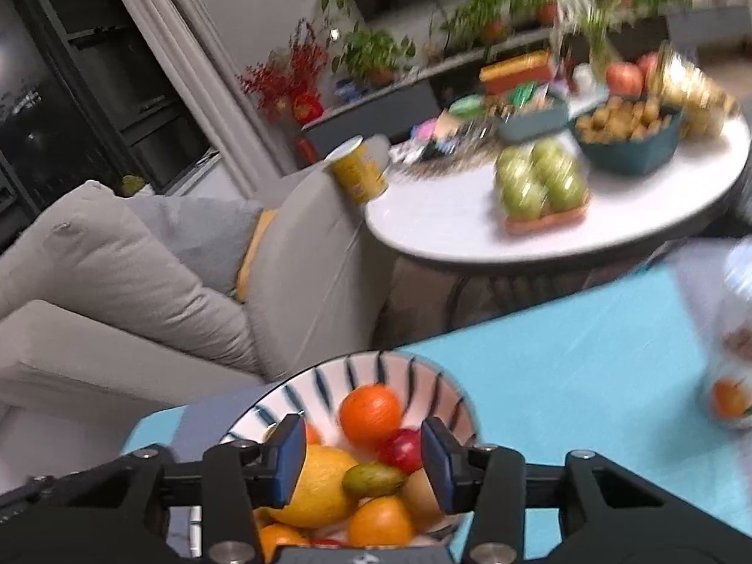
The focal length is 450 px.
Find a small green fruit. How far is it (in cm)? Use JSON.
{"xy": [372, 478], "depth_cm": 20.4}
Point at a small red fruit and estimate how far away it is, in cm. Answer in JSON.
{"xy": [400, 450], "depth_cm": 22.0}
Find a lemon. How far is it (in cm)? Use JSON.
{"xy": [320, 487], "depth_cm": 21.2}
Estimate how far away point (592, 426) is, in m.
0.213
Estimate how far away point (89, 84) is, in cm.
138.2
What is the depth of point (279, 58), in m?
2.035
